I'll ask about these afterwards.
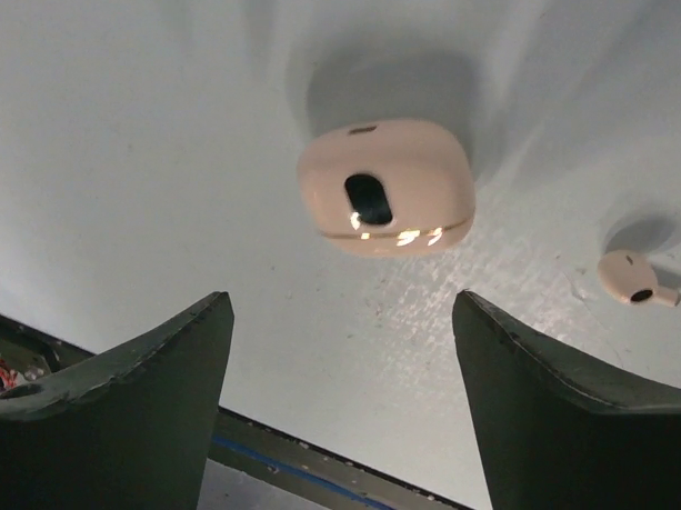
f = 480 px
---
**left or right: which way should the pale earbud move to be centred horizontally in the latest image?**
Left.

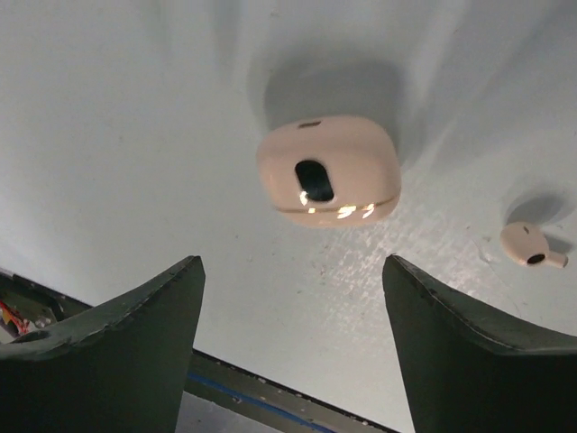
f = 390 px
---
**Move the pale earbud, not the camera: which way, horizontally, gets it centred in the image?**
Left.

